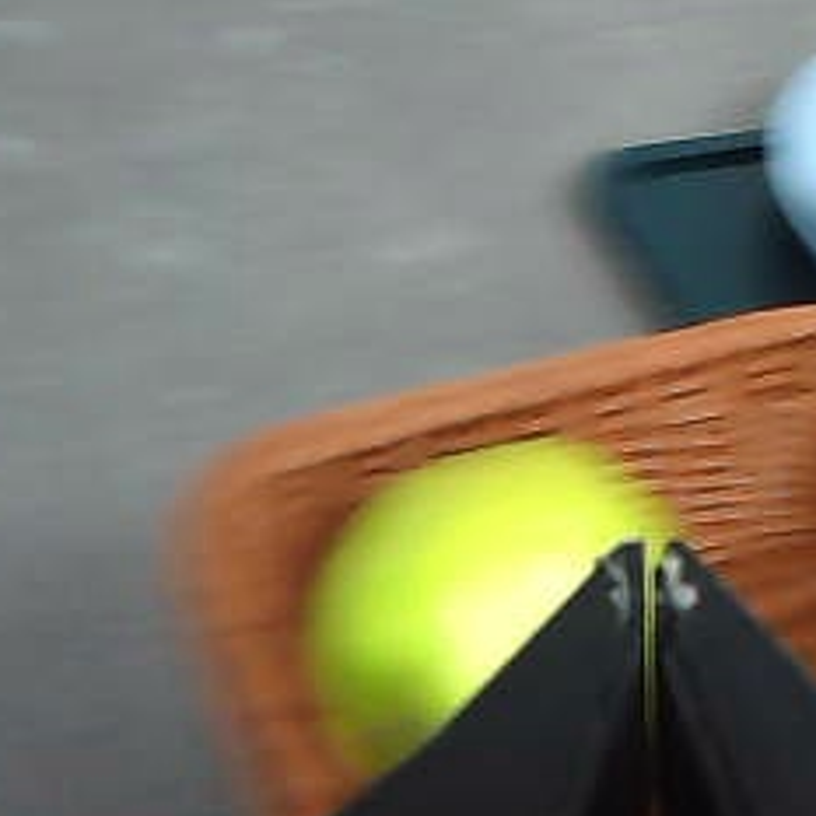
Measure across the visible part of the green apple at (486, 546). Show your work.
Actual size ≈ 8.0 cm
Edges: (316, 685), (601, 453)
Apparent size = sqrt((601 - 316)^2 + (685 - 453)^2) = 367 px
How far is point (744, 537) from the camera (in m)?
0.420
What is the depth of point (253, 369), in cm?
46.6
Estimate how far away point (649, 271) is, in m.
0.513
